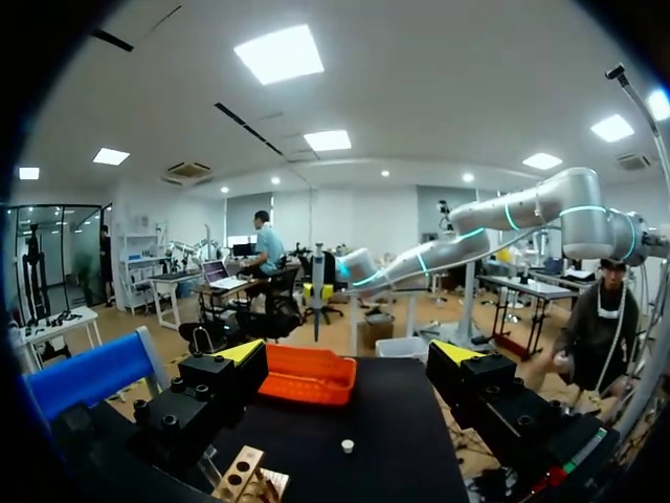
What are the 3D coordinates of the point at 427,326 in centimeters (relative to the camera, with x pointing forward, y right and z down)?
(247.1, 98.3, 77.5)

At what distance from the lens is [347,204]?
5.305 meters

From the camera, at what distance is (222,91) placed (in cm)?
138.9

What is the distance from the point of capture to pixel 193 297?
3.993m

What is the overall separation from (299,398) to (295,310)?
1476 mm

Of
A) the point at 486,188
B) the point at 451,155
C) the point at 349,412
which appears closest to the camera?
the point at 349,412

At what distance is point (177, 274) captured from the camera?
2624 mm

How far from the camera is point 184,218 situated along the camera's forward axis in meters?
4.338

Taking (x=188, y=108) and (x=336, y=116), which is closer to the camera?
(x=188, y=108)

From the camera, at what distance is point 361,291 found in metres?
0.722

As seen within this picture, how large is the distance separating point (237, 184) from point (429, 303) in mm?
4797

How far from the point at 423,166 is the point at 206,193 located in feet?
16.788

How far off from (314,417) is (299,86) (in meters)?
2.353

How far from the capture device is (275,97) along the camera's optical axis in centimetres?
172.0

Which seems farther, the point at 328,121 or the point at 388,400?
the point at 328,121

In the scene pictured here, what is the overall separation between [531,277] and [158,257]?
6.690 meters

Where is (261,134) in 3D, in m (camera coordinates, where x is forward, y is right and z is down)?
(2.502, -1.146, -1.724)

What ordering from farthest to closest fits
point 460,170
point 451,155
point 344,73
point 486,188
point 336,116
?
point 486,188 → point 460,170 → point 451,155 → point 336,116 → point 344,73

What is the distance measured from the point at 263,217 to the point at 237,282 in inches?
34.41

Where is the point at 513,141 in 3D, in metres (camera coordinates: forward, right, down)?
(2.188, 2.440, -1.746)

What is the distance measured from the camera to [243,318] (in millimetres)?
1654

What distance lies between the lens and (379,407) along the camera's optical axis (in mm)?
458

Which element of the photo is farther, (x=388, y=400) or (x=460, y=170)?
(x=460, y=170)
